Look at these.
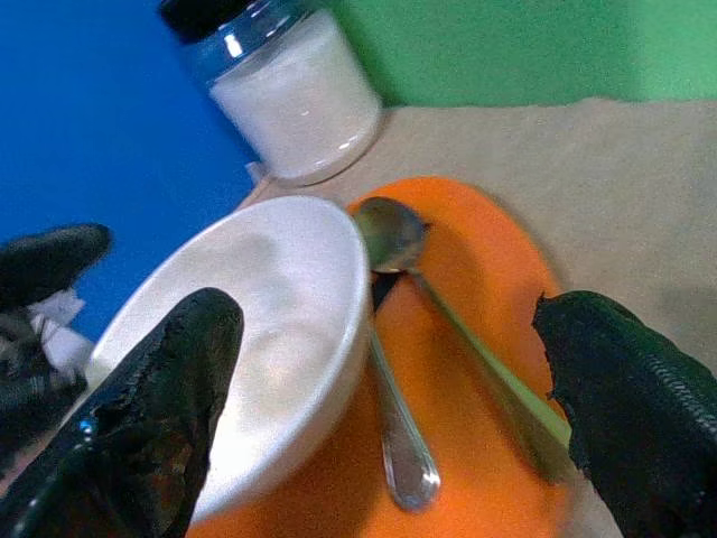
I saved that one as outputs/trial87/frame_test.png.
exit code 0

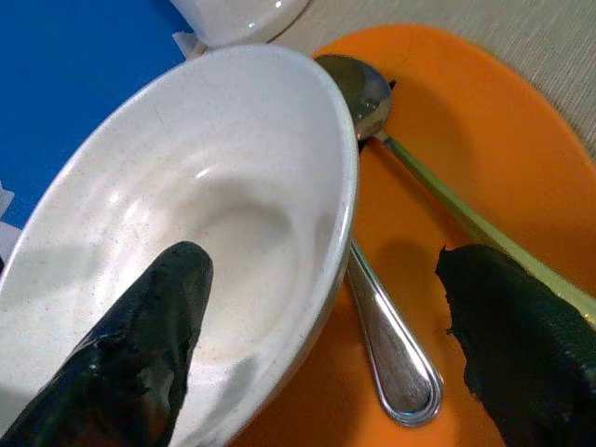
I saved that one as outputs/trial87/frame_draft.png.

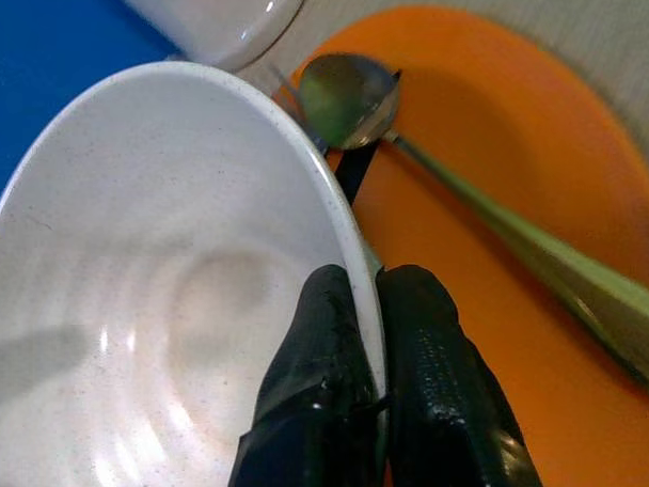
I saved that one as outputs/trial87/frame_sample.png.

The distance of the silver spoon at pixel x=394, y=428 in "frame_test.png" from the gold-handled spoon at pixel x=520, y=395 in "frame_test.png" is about 5.4cm.
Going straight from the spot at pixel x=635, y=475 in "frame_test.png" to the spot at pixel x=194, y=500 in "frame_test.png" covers 6.7cm.
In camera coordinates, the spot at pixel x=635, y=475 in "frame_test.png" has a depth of 6.8cm.
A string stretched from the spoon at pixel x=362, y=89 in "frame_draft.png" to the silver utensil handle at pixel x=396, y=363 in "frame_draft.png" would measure 11.6cm.
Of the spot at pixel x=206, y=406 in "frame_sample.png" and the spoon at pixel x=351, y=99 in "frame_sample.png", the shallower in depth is the spot at pixel x=206, y=406 in "frame_sample.png".
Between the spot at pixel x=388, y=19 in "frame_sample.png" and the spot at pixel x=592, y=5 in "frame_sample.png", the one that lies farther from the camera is the spot at pixel x=388, y=19 in "frame_sample.png".
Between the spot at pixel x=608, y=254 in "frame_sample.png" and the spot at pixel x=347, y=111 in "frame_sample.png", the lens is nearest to the spot at pixel x=608, y=254 in "frame_sample.png".
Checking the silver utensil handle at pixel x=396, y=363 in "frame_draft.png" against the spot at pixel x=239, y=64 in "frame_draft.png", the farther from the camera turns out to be the spot at pixel x=239, y=64 in "frame_draft.png".
